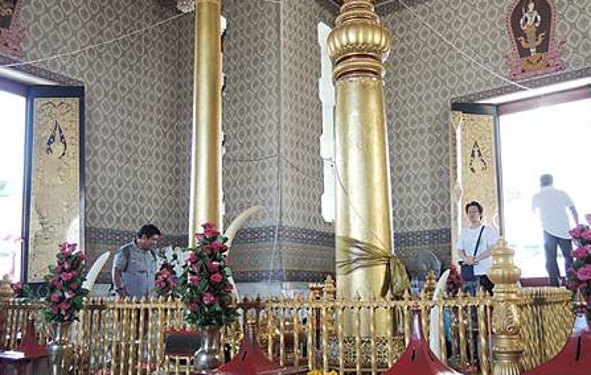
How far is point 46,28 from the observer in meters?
6.66

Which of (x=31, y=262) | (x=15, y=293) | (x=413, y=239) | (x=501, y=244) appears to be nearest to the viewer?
(x=501, y=244)

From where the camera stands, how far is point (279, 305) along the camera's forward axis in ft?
10.5

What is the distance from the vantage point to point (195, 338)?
345cm

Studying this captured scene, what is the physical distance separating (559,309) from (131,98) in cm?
568

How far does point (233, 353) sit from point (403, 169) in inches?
199

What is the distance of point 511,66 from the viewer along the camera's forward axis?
24.2ft

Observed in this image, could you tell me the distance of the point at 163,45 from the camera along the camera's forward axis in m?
8.05

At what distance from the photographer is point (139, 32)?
7740 millimetres

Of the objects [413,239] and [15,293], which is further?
[413,239]

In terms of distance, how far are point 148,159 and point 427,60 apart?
3843 mm

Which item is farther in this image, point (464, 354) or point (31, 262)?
point (31, 262)

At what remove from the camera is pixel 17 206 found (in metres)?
6.45

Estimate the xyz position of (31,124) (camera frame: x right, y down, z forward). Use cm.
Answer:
(-288, -68, 667)

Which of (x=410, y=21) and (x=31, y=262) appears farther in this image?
(x=410, y=21)

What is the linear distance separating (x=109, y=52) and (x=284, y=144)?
239 cm

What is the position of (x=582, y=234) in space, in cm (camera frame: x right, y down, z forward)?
(144, 24, 300)

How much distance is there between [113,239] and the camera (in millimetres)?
6947

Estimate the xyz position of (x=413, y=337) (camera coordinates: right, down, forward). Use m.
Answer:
(0.48, 0.61, 2.42)

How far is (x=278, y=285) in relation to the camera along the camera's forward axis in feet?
21.6

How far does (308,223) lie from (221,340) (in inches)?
158

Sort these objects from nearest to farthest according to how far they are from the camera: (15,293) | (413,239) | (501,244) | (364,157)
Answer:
(501,244)
(364,157)
(15,293)
(413,239)

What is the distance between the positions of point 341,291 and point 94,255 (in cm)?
410
